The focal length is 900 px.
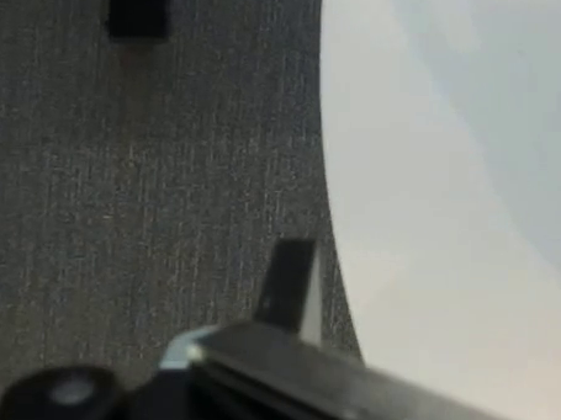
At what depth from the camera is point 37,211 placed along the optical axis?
119.8 cm

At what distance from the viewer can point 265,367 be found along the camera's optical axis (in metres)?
0.109

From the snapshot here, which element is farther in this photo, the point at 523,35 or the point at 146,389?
the point at 523,35

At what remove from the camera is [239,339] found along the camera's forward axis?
11.9 cm

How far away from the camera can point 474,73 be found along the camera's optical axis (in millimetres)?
407

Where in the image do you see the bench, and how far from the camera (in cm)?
(488, 8), 40.1 cm

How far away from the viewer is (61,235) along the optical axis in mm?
1201

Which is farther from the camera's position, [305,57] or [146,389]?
[305,57]

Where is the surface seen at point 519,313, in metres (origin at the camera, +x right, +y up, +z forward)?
(0.115, -0.050, 0.426)

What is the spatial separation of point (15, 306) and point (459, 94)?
3.041 ft

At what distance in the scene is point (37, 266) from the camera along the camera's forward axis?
1.209 metres

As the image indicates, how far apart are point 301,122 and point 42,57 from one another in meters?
0.333

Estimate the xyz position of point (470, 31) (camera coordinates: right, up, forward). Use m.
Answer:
(0.087, 0.082, 0.404)

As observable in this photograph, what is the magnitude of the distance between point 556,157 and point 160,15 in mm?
790

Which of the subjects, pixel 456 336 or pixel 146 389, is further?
pixel 456 336

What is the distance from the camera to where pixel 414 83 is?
16.14 inches

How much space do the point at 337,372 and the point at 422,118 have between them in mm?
319

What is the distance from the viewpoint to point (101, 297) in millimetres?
1209
